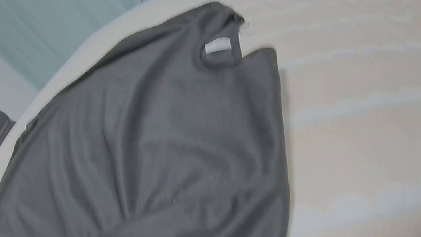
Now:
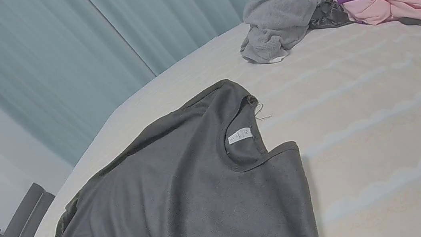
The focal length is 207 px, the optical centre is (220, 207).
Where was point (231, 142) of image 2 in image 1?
[207, 52]
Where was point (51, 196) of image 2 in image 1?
[13, 123]
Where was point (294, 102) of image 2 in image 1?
[282, 25]
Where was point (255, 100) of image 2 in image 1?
[241, 19]
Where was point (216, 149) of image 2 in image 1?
[190, 57]
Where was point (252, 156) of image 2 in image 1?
[226, 62]
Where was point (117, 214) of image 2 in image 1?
[75, 123]
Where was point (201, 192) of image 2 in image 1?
[166, 93]
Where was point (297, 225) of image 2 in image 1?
[262, 120]
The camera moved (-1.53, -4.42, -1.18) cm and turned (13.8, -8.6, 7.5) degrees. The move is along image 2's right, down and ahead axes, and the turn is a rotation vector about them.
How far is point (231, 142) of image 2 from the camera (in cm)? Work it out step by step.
Same point in image 1: (207, 52)
Lens distortion: too large to triangulate
Depth ~ 25.8 cm
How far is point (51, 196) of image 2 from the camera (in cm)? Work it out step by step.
Same point in image 1: (13, 123)
Lens distortion: too large to triangulate
Depth ~ 194.0 cm
